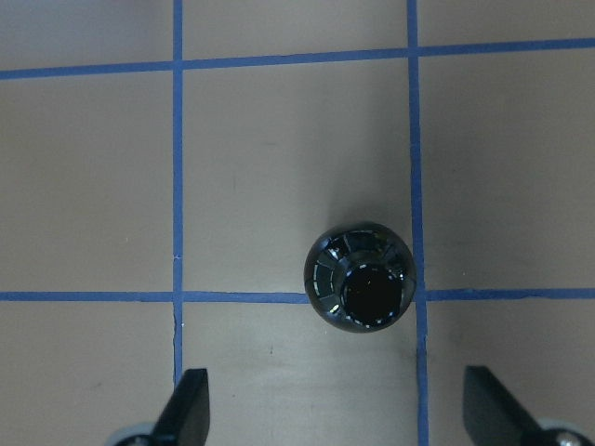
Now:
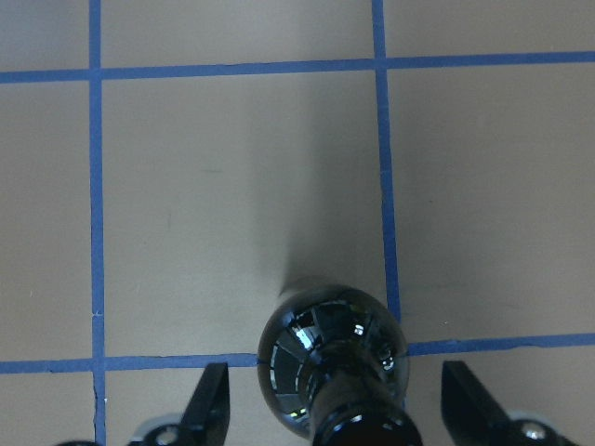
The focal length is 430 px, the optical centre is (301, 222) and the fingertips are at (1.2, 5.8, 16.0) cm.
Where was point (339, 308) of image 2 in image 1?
[366, 235]
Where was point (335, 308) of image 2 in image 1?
[362, 235]
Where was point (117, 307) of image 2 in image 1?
[193, 251]
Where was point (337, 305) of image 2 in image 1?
[365, 233]
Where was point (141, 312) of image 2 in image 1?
[211, 257]
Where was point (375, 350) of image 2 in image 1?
[390, 264]
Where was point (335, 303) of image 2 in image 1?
[362, 231]
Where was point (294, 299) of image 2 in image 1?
[330, 231]
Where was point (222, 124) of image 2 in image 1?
[278, 105]
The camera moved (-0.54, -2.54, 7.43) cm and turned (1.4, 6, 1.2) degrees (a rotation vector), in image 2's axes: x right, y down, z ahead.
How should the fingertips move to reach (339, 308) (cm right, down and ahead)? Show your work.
Same point in image 1: (366, 235)
Lens distortion: small
Corrected for the turn = (366, 235) rotated by (-1.4, -6, -1.2) degrees = (321, 244)
Disparity in y = 244 - 308 = -64 px
Pixels from centre = 244 - 222 = 22 px
Depth = (focal length × move down - pixels from centre × move ahead) / disparity = (430 × (-2.54) - 22 × 7.43) / (-64) = (-1092.2 - 163.46) / (-64) = -1255.66 / (-64) = 19.6 cm
Right of the camera = (x - centre x) × depth / focal length = (339 - 301) × 19.6 / 430 = 1.7 cm
Down from the camera = (y - centre y) × depth / focal length = (308 - 222) × 19.6 / 430 = 3.9 cm
Offset = (right, down, depth) - fingertips = (1.7, 3.9, 19.6) - (1.2, 5.8, 16.0) = (0.5, -1.9, 3.6) cm
Between the fingers? no
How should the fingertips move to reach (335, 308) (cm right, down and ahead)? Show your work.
Same point in image 1: (362, 235)
Lens distortion: small
Corrected for the turn = (362, 235) rotated by (-1.4, -6, -1.2) degrees = (317, 245)
Disparity in y = 245 - 308 = -63 px
Pixels from centre = 245 - 222 = 23 px
Depth = (focal length × move down - pixels from centre × move ahead) / disparity = (430 × (-2.54) - 23 × 7.43) / (-63) = (-1092.2 - 170.89) / (-63) = -1263.09 / (-63) = 20.0 cm
Right of the camera = (x - centre x) × depth / focal length = (335 - 301) × 20.0 / 430 = 1.6 cm
Down from the camera = (y - centre y) × depth / focal length = (308 - 222) × 20.0 / 430 = 4.0 cm
Offset = (right, down, depth) - fingertips = (1.6, 4.0, 20.0) - (1.2, 5.8, 16.0) = (0.4, -1.8, 4.0) cm
Between the fingers? no
